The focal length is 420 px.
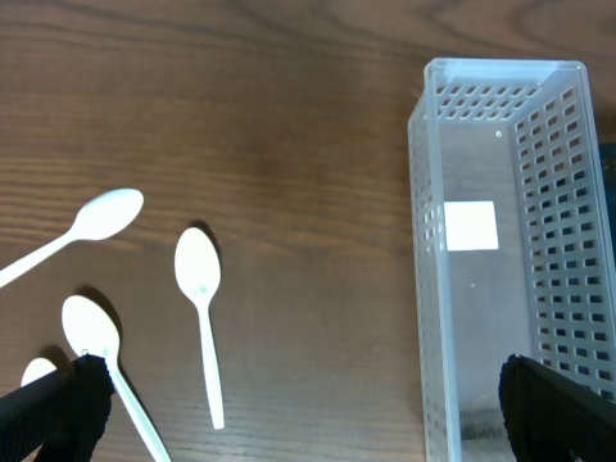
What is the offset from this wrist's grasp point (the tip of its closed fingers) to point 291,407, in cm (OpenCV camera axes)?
(-1.1, 11.6, 25.7)

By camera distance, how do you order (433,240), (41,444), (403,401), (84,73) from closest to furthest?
(41,444) < (433,240) < (403,401) < (84,73)

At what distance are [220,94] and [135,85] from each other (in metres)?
0.080

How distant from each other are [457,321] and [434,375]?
65 mm

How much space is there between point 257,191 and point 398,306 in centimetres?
16.3

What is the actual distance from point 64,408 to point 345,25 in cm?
42.1

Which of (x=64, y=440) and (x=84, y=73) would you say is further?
(x=84, y=73)

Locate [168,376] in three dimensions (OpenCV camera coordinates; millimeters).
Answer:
(-117, 123, 348)

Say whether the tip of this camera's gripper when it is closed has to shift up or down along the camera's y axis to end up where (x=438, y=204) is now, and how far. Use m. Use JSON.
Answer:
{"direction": "up", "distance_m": 0.053}

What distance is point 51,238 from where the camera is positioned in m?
0.359

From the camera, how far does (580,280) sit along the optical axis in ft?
1.049

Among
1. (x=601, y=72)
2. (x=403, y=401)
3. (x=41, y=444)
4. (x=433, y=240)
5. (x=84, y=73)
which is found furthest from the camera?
(x=601, y=72)

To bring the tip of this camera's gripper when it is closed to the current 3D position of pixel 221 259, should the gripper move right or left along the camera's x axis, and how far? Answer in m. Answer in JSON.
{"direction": "left", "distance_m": 0.074}

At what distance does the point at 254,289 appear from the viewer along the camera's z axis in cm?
36.6

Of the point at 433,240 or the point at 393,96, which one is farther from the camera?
the point at 393,96

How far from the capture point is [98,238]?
0.361m

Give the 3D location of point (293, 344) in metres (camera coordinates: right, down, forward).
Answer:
(-0.013, 0.098, 0.361)

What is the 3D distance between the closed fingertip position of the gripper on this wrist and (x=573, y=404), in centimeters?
5.4

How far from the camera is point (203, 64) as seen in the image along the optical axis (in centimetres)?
39.7

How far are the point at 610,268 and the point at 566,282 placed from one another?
0.043 metres

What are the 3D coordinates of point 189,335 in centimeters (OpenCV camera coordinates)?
(-10.2, 9.0, 35.5)

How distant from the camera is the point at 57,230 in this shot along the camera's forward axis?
0.361 metres

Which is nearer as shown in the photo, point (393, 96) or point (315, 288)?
point (315, 288)

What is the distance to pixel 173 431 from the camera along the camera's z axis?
34.1 centimetres

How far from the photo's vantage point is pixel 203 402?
1.139 ft

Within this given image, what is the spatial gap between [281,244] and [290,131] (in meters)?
0.107

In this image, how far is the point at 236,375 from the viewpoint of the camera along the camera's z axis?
0.353m
